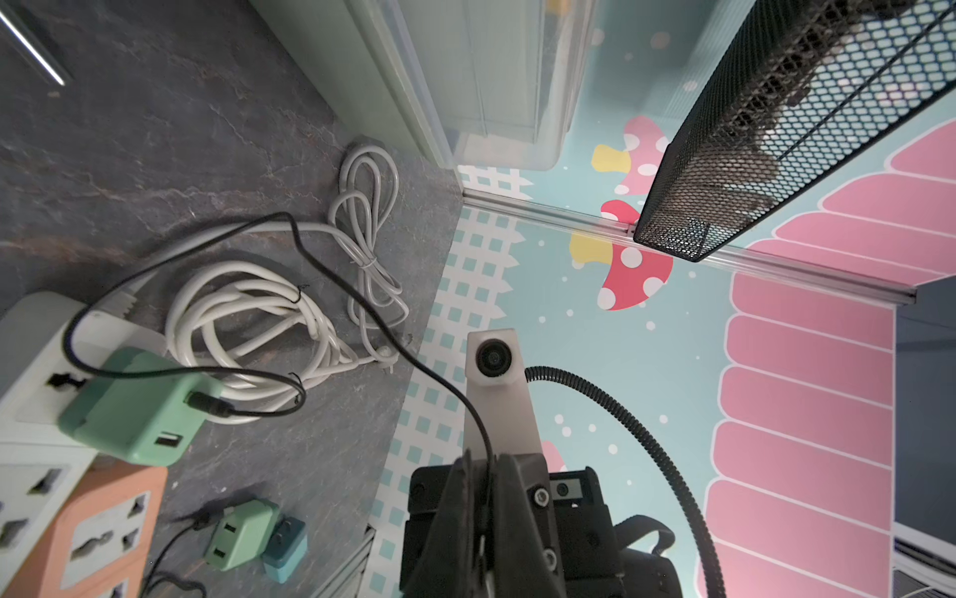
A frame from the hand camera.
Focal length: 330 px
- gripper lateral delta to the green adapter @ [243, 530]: left 210 mm
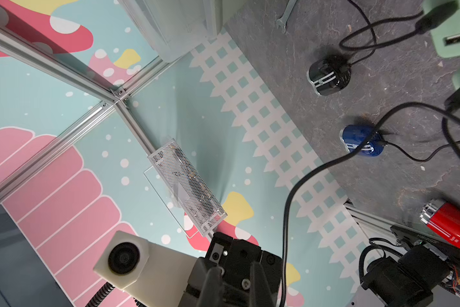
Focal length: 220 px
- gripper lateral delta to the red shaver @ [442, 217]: right 306 mm
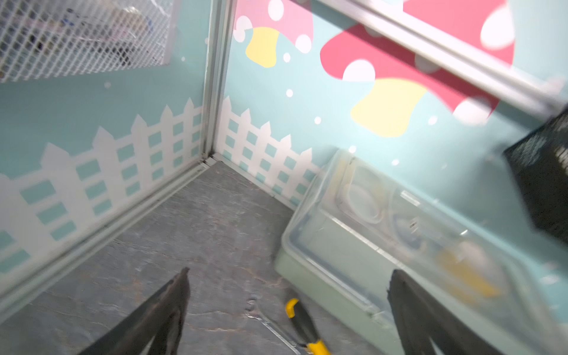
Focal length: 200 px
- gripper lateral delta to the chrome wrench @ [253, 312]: left 58 mm
